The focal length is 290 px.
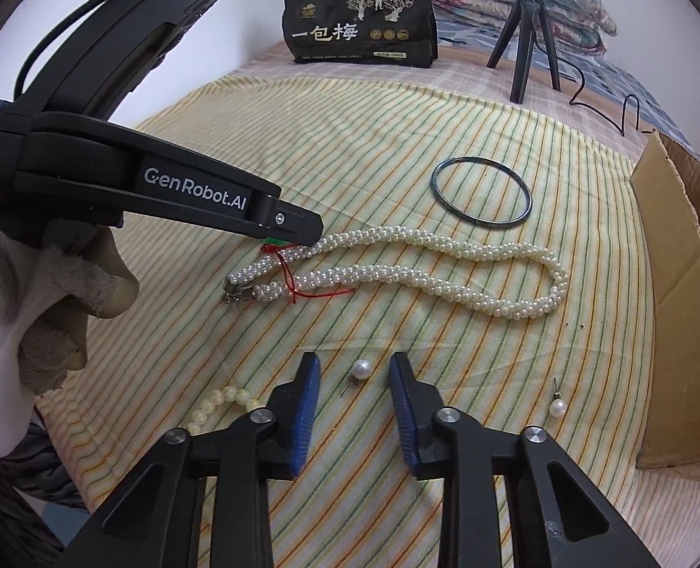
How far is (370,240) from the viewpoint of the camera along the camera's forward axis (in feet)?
0.505

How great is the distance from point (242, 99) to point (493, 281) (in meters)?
0.355

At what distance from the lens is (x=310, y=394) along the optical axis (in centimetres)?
9.2

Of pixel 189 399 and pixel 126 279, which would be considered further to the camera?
pixel 189 399

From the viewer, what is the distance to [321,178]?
193 mm

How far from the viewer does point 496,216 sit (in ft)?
0.512

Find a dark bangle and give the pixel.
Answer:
[481,192]

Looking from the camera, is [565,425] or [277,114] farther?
[277,114]

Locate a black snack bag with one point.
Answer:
[360,22]

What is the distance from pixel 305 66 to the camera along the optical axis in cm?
35.3

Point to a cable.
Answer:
(605, 117)

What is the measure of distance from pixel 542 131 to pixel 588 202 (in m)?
0.097

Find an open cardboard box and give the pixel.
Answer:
(679, 312)

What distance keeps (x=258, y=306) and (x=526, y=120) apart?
28.6 centimetres

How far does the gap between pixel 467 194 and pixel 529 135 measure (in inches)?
4.66

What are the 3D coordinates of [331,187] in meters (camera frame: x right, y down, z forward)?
(-0.012, -0.063, 0.185)

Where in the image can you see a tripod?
[526,32]

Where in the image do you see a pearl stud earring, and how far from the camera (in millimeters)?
(360,370), 122 millimeters

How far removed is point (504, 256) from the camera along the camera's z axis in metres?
0.137

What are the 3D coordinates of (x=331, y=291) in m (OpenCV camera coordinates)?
(-0.009, 0.004, 0.146)

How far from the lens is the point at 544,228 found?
0.148m

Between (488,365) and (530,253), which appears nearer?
(488,365)

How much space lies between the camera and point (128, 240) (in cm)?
19.7
